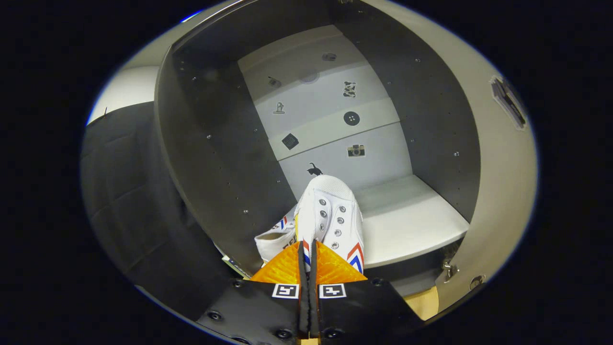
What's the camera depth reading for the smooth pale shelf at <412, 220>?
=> 21.0 cm.
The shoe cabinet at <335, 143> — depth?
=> 36.8 cm.
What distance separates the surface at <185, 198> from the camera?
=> 15.2 cm.
